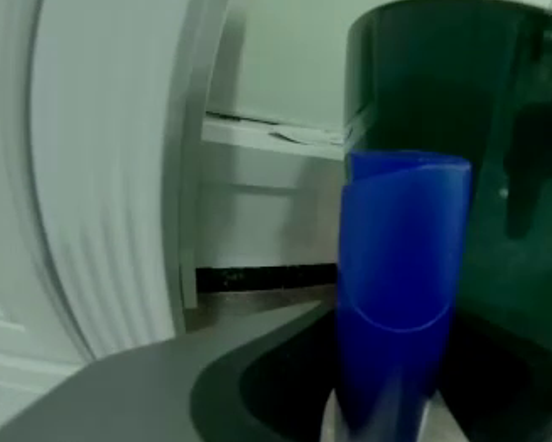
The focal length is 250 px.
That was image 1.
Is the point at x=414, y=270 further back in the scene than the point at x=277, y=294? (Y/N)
N
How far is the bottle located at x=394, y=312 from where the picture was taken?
Looks like 6.5 centimeters.
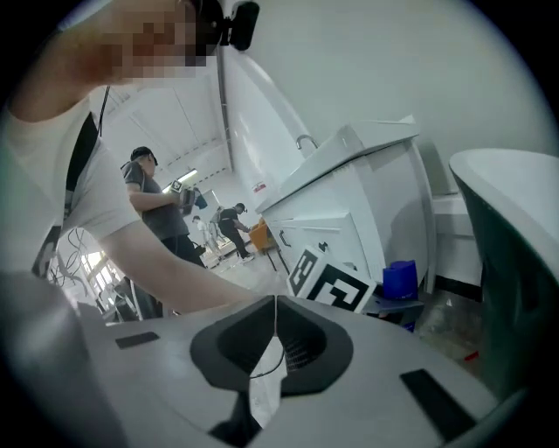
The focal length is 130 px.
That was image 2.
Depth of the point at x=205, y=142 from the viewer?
Depth: 273.2 centimeters.
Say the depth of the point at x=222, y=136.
Around 266.7 centimeters.
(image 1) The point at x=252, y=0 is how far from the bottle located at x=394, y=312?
Looks like 74.5 centimeters.
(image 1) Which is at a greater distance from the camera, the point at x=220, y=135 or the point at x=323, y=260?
the point at x=323, y=260
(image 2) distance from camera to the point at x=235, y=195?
425.5 centimeters.
